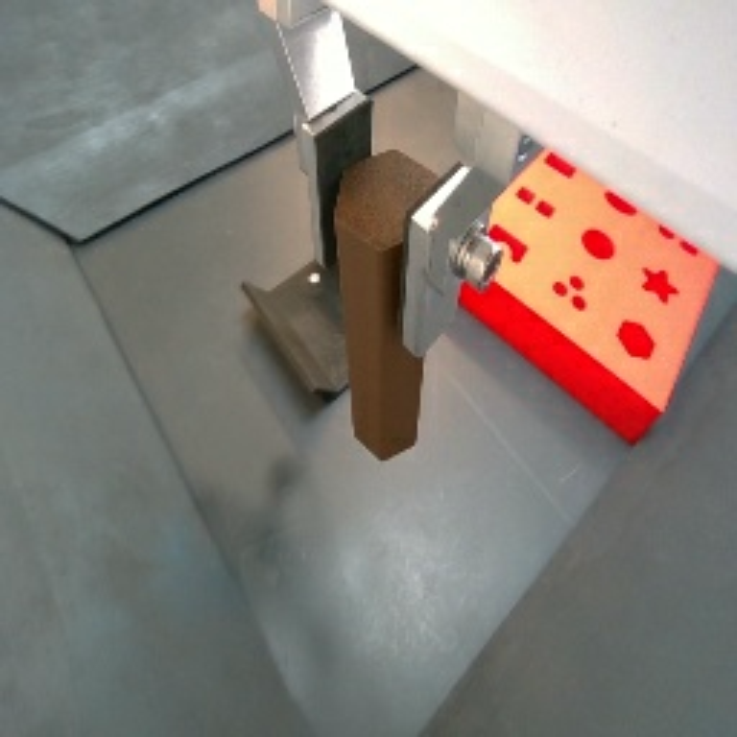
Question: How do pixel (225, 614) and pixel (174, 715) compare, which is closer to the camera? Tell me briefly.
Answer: Pixel (174, 715) is nearer the lens.

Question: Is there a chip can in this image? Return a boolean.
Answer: False

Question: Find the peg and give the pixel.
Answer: (384, 335)

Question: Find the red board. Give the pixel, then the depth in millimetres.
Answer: (597, 289), 447mm

